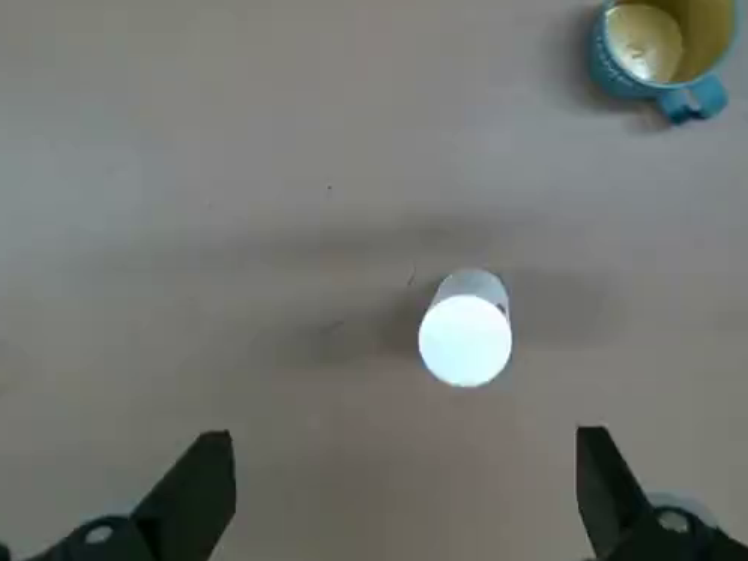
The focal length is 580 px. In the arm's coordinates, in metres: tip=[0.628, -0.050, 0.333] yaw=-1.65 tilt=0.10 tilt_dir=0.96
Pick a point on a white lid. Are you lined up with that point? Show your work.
White lid: at (464, 333)
Where the gripper would land: (456, 296)
Error right in the image ≈ 0.005 m
Error up in the image ≈ -0.023 m
Image right, in the arm's axes = (cos(yaw), sin(yaw)) = (cos(-1.65), sin(-1.65)) = (-0.079, -0.997)
Image up, in the arm's axes = (-sin(yaw), cos(yaw)) = (0.997, -0.079)
Move = error right × image right + error up × image up = 0.005 × (-0.079, -0.997) + (-0.023) × (0.997, -0.079) = (-0.023, -0.003) m
Target = tip + move = (0.628, -0.050) + (-0.023, -0.003) = (0.605, -0.053) m
Length of the move = √((-0.023)² + (-0.003)²) = 0.023 m
Lined up (within 0.02 m)? 0.023 ≥ 0.02, so no
